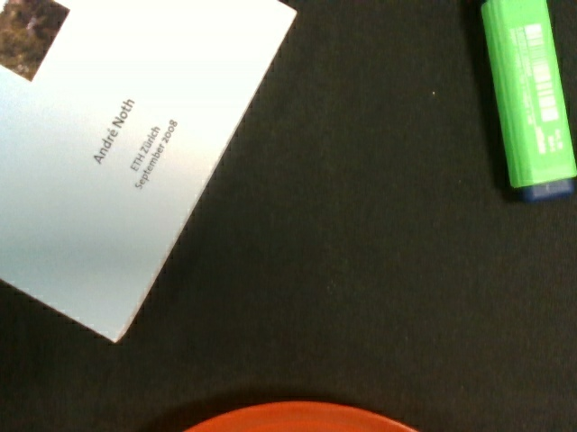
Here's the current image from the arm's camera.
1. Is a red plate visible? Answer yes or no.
Yes.
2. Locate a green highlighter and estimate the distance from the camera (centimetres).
column 529, row 99, 21cm
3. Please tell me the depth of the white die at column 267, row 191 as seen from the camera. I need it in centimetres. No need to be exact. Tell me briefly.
I can't tell, because I don't see any white die.
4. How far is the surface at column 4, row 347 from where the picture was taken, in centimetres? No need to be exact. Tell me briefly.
The distance from the camera to the surface at column 4, row 347 is 23cm.
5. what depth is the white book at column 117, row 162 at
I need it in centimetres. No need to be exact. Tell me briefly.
The white book at column 117, row 162 sits 22cm from the camera.
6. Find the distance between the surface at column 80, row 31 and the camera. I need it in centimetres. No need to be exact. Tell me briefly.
In this image, the depth of the surface at column 80, row 31 is roughly 22cm.
